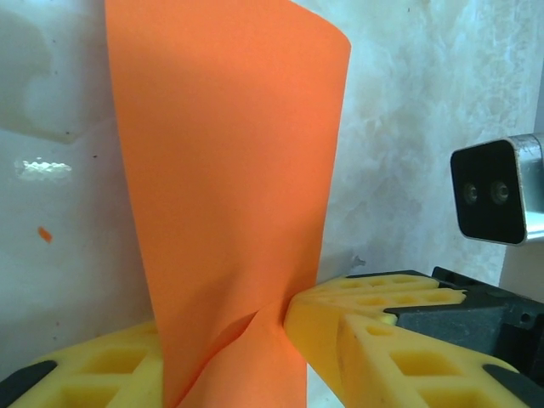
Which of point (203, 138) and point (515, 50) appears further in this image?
point (515, 50)

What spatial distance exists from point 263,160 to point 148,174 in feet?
0.132

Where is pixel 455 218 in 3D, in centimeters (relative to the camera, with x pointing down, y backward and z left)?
(1.0, -27.0, -15.3)

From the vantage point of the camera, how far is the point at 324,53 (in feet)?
0.424

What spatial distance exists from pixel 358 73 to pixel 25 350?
0.155 metres

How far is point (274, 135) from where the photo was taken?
113mm

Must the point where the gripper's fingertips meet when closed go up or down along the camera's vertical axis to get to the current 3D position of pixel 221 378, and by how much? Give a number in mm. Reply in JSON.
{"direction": "down", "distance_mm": 19}

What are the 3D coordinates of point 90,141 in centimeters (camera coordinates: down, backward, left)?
(-1.6, -7.9, 4.2)

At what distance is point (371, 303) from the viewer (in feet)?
0.356

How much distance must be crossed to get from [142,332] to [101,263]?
0.82 inches

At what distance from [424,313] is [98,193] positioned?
9.4cm

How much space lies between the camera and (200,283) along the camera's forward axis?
0.307 feet

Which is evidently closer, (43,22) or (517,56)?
(43,22)

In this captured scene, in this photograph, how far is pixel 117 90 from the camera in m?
0.078

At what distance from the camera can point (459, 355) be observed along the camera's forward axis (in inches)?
2.65

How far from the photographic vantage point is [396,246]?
201 millimetres

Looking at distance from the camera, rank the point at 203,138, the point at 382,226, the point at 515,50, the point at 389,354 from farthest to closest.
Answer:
the point at 515,50 → the point at 382,226 → the point at 203,138 → the point at 389,354

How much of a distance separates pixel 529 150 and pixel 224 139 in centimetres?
10.4

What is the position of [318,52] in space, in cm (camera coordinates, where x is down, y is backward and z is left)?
(-5.9, -12.6, -2.0)

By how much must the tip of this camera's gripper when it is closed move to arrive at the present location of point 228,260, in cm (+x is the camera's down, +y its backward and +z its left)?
(-1.8, -0.8, 1.2)

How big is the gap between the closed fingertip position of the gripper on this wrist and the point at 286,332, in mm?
29

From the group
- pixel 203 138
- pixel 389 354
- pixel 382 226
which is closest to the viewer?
pixel 389 354

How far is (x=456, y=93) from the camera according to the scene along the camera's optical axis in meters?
0.239

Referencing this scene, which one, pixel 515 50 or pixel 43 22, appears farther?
pixel 515 50

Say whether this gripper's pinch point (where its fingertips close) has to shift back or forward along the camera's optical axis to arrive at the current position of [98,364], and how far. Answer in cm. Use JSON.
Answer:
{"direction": "back", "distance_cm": 2.5}

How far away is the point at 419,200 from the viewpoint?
21.6cm

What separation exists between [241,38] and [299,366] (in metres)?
0.125
